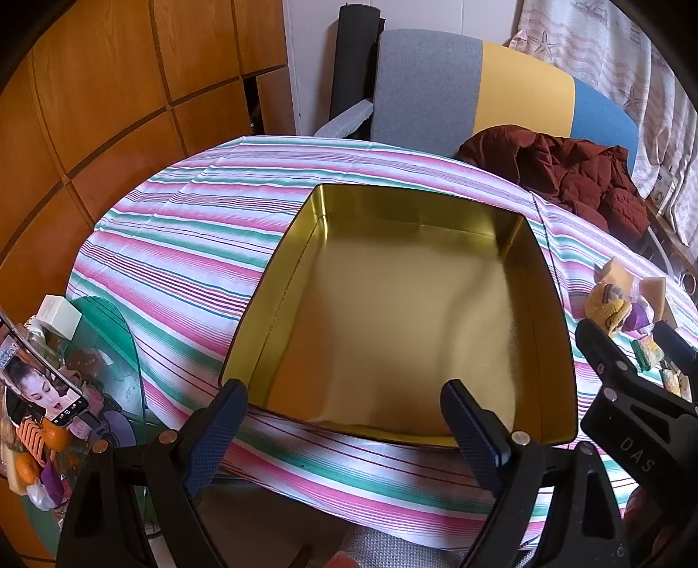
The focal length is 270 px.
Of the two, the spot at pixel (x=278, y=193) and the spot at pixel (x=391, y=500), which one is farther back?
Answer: the spot at pixel (x=278, y=193)
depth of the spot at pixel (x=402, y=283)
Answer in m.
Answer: 0.282 m
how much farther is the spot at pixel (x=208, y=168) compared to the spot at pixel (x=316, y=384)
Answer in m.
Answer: 0.274 m
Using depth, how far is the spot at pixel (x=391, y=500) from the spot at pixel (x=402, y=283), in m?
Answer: 0.211 m
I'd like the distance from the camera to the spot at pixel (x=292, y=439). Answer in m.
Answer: 0.194 m
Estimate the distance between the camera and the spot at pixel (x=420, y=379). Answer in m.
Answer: 0.221 m
